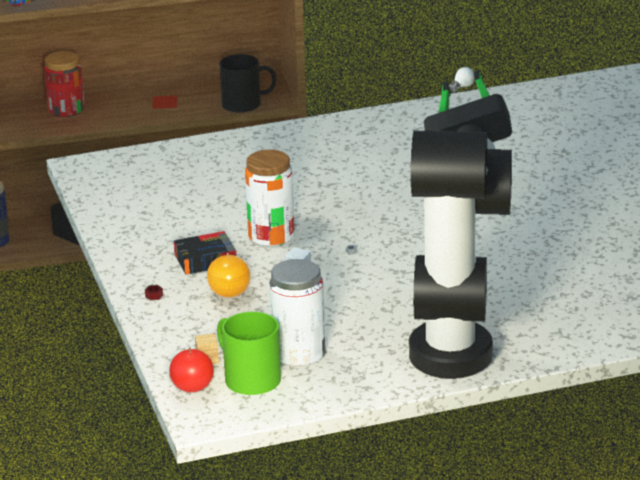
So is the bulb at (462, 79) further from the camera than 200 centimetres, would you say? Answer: yep
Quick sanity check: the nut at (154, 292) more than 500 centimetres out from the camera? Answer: nope
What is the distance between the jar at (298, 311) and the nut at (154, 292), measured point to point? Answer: 33 centimetres
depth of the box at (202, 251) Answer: 382 centimetres
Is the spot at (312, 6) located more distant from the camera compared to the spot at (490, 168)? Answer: yep
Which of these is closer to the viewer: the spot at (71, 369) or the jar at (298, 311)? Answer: the jar at (298, 311)
